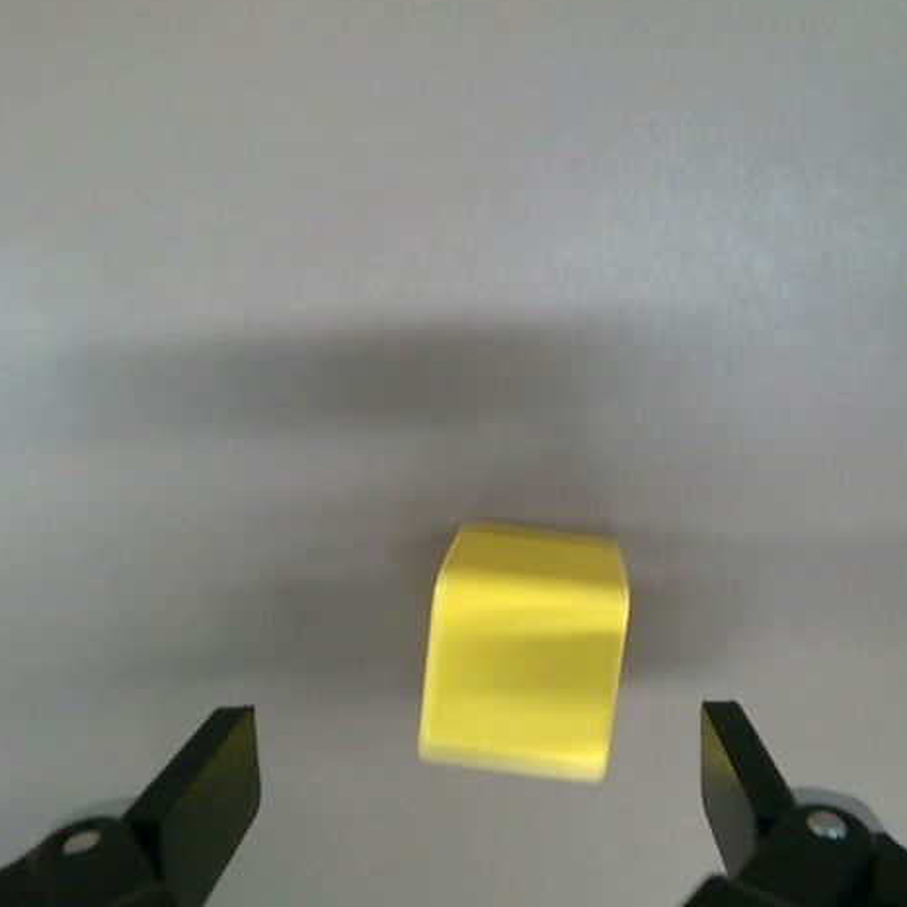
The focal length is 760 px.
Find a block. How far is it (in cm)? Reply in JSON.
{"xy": [525, 650], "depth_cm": 19.1}
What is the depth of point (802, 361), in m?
0.225
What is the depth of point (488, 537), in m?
0.224
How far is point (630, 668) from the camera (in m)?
0.244
